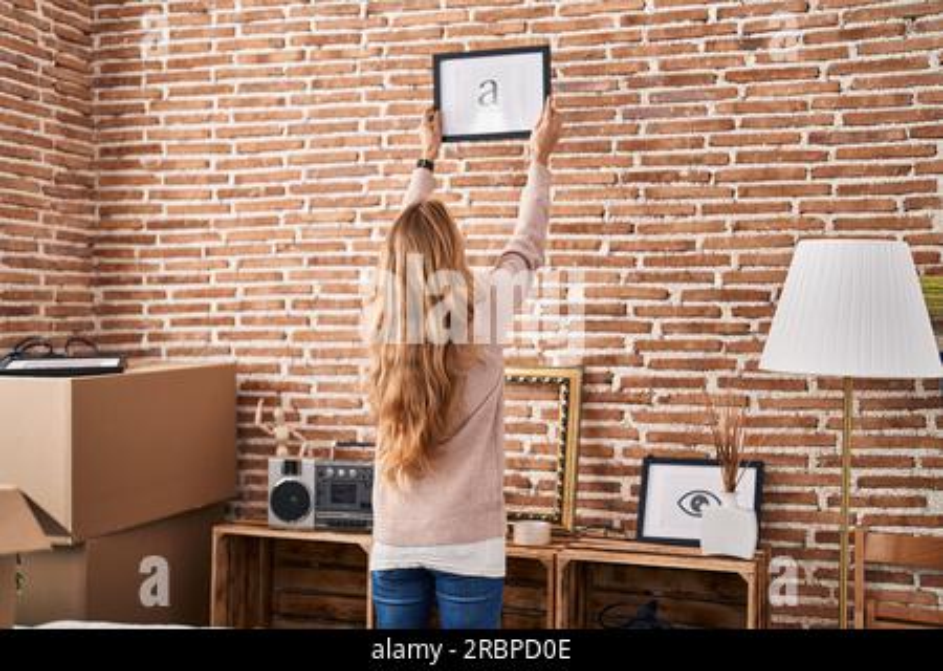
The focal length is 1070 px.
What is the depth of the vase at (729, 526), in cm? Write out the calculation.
Endpoints: (734, 492), (734, 557)
True size ~ 19.8 cm
Size in the image = 557 - 492 = 65 px
Distance from the camera = focal length * true size / size in the image = 1070 * 19.8 / 65 = 325.9 cm
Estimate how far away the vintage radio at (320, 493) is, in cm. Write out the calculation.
Endpoints: (267, 494), (372, 494)
True size ~ 35.7 cm
Size in the image = 372 - 267 = 105 px
Distance from the camera = focal length * true size / size in the image = 1070 * 35.7 / 105 = 363.8 cm
